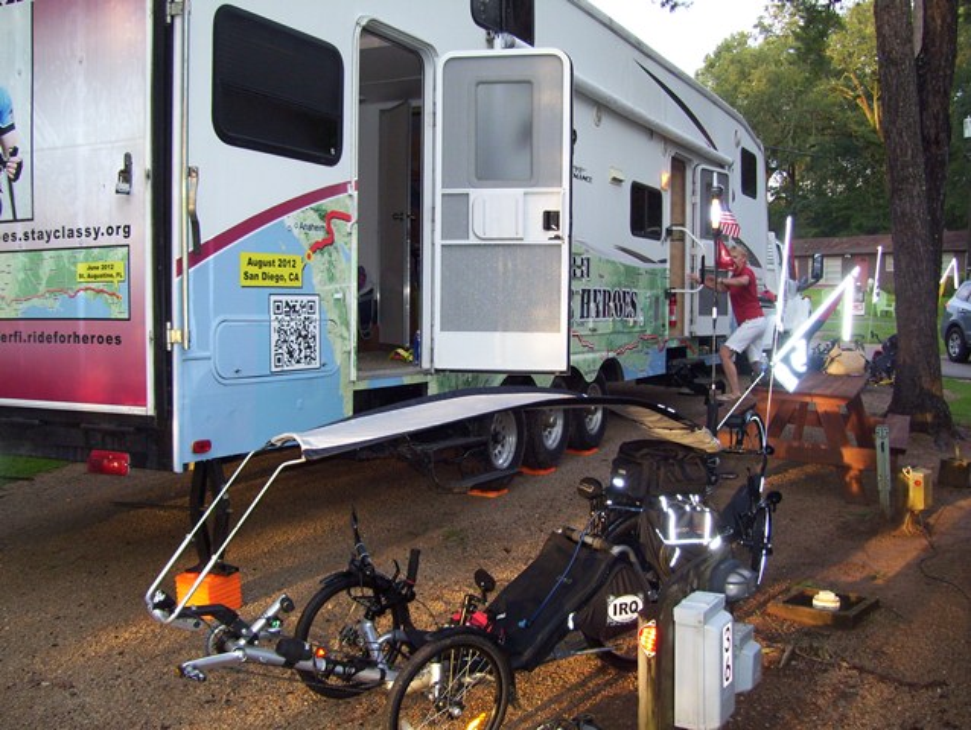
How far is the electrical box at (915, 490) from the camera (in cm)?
677.5
